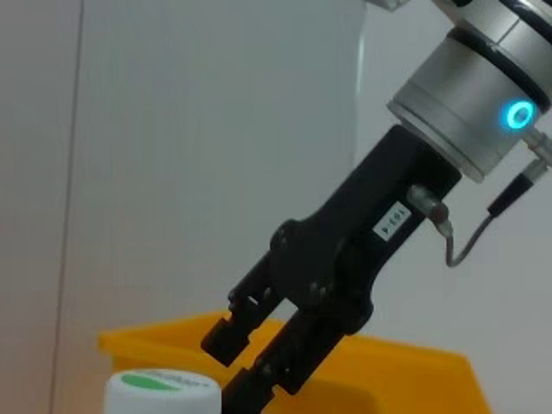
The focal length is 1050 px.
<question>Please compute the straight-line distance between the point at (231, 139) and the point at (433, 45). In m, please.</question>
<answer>0.253</answer>
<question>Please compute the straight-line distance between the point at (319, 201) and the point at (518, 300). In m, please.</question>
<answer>0.196</answer>
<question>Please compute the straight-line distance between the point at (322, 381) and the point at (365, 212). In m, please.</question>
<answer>0.119</answer>
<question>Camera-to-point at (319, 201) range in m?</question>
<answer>0.976</answer>
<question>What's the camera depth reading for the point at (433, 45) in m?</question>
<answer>0.987</answer>
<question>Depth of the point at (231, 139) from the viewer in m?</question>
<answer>0.841</answer>
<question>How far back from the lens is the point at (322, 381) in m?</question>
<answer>0.566</answer>
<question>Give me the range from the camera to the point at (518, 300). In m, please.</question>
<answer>0.965</answer>
